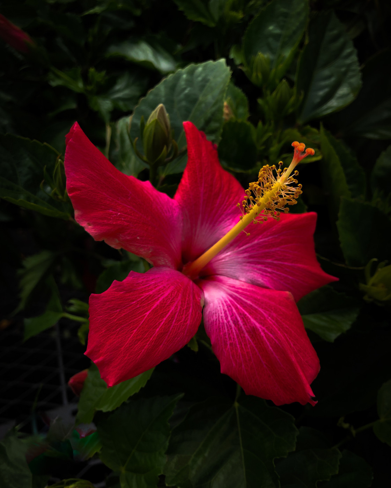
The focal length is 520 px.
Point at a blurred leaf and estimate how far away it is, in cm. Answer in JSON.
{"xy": [188, 102], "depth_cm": 26.8}
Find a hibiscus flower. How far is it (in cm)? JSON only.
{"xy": [192, 284], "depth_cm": 21.2}
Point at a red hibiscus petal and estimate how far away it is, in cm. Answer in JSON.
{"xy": [120, 205], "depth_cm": 20.0}
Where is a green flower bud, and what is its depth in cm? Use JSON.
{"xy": [157, 136], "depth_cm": 23.8}
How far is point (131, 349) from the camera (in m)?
0.181
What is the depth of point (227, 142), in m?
0.269
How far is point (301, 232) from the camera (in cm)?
23.4
